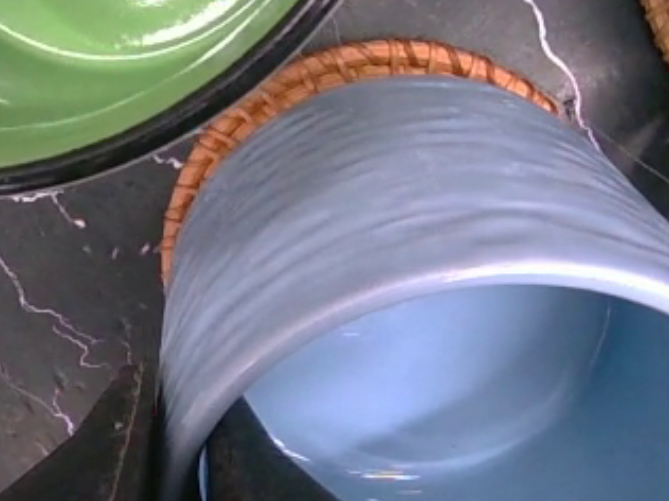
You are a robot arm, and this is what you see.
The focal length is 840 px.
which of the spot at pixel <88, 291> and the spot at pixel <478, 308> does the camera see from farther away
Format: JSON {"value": "spot at pixel <88, 291>"}
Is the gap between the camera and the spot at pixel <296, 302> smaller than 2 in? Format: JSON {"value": false}
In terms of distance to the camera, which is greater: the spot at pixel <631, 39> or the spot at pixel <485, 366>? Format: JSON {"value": "spot at pixel <631, 39>"}
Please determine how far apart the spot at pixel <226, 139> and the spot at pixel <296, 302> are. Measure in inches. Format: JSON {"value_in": 4}
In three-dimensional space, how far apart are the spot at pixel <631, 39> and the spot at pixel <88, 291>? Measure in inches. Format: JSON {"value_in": 6}
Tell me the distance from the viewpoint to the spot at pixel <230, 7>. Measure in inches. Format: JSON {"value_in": 7}
